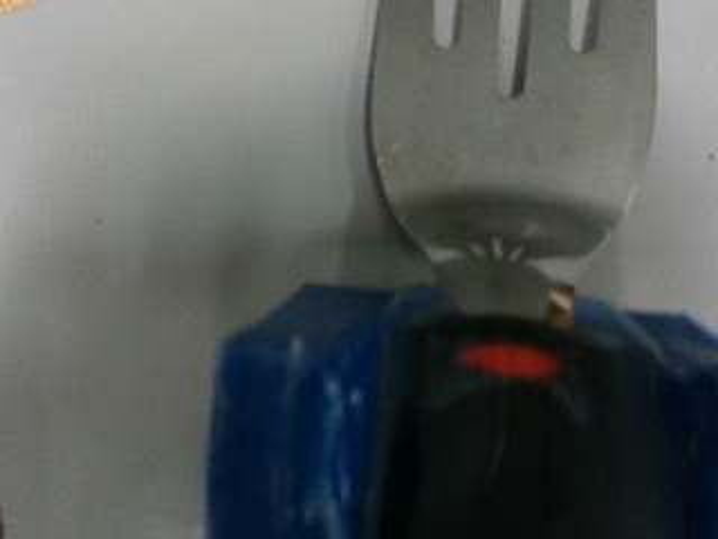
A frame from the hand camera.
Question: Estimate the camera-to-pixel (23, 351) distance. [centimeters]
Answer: 10.6

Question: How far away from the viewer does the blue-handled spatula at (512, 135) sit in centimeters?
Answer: 9.7

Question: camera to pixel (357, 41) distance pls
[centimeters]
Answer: 11.2

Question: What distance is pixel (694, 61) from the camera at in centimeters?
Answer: 10.8

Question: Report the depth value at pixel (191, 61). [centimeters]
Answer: 11.4

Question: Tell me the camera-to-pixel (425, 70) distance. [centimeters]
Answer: 10.1

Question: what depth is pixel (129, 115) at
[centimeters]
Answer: 11.3

